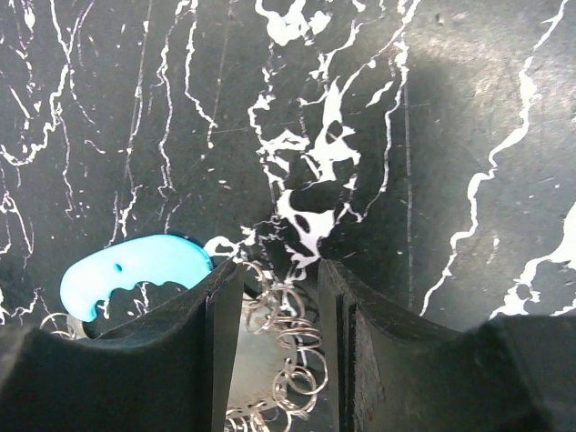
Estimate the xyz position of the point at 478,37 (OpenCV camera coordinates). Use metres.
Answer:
(0.065, -0.061, 0.122)

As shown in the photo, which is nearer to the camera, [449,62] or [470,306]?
[449,62]

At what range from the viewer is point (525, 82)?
0.399 feet

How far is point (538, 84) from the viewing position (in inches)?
4.75

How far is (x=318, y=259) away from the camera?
0.167 metres

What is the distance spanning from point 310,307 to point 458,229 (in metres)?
0.077

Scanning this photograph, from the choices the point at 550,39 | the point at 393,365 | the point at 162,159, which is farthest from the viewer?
the point at 162,159

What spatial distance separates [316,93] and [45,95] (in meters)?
0.147

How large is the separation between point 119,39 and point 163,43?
0.024 m

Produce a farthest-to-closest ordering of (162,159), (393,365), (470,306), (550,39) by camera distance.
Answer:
(162,159) > (470,306) > (550,39) > (393,365)

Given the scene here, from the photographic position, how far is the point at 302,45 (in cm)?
14.1

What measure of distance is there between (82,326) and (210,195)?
0.141m

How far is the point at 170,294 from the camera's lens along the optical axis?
20.3cm

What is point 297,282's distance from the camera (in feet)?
0.571

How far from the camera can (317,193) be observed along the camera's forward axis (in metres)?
0.157

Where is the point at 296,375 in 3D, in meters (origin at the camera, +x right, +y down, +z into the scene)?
(0.004, 0.086, 0.192)

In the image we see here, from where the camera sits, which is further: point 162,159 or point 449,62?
point 162,159

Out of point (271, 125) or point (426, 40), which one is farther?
point (271, 125)

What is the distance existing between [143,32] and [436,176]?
14.2 cm

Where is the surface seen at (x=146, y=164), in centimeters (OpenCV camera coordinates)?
(-7.1, -2.6, 18.1)

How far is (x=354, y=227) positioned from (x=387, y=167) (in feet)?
0.097

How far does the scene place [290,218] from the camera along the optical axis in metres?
0.165

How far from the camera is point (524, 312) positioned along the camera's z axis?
0.144 m
